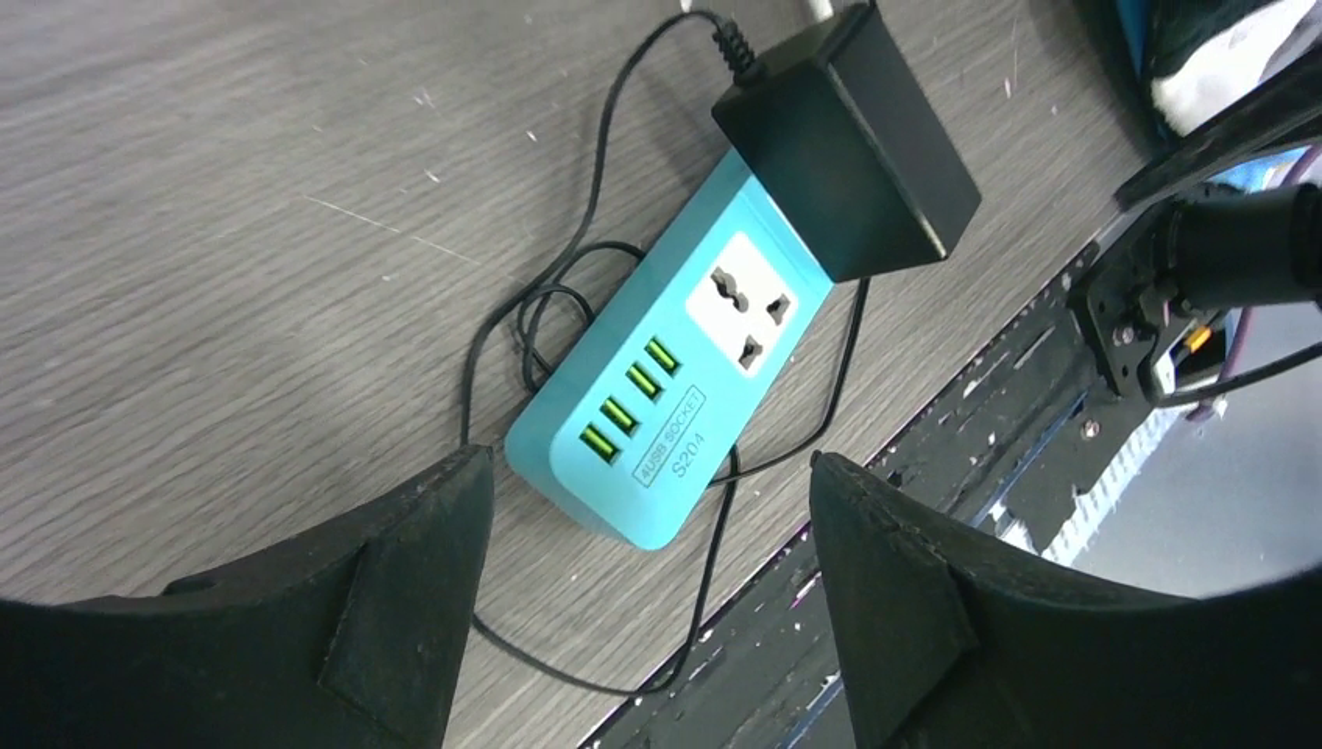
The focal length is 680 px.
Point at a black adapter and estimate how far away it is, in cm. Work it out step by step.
Position in the image: (833, 128)
Opposite edges: (784, 43), (909, 266)
Span in the image = √((909 − 784)² + (266 − 43)²) = 256 px
True span ≈ 7.3 cm
Distance from the camera = focal length × true span / span in the image = 680 × 7.3 / 256 = 19.4 cm
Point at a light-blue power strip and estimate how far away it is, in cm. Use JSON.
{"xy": [625, 429], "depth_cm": 18.7}
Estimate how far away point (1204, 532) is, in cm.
41.8
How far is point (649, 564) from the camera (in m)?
0.230
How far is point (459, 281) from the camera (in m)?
0.199
